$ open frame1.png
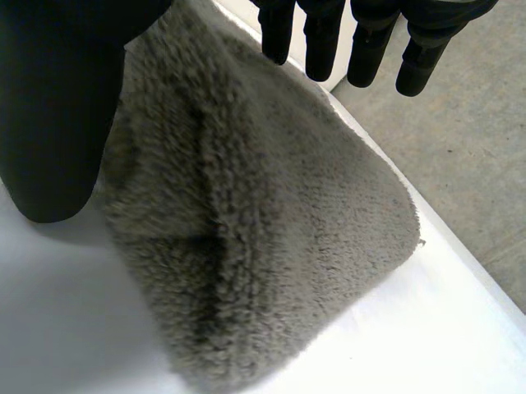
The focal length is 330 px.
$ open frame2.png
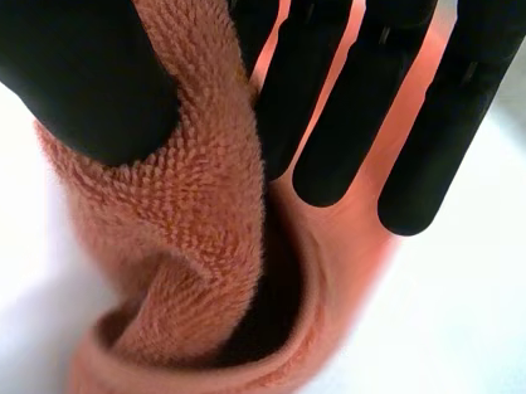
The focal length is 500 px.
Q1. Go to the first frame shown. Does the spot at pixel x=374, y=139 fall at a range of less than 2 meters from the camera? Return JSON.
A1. {"result": true}

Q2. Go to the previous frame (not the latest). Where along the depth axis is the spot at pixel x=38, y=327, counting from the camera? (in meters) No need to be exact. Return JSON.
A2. {"result_m": 0.09}

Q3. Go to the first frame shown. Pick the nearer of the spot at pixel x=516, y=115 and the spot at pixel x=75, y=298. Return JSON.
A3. {"result": "spot at pixel x=75, y=298"}

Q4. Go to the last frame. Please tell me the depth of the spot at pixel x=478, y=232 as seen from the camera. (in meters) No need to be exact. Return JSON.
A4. {"result_m": 0.41}

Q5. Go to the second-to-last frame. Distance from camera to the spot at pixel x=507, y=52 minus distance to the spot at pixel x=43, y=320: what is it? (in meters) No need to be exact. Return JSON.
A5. {"result_m": 0.53}

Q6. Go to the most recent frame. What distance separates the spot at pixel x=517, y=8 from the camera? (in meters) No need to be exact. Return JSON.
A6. {"result_m": 0.11}

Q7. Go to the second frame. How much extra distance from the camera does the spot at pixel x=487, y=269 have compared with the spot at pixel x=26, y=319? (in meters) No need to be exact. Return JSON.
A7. {"result_m": 0.20}

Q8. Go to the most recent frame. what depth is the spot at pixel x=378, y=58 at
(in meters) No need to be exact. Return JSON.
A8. {"result_m": 0.13}

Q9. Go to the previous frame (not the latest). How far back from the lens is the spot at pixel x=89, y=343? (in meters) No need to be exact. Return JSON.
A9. {"result_m": 0.10}

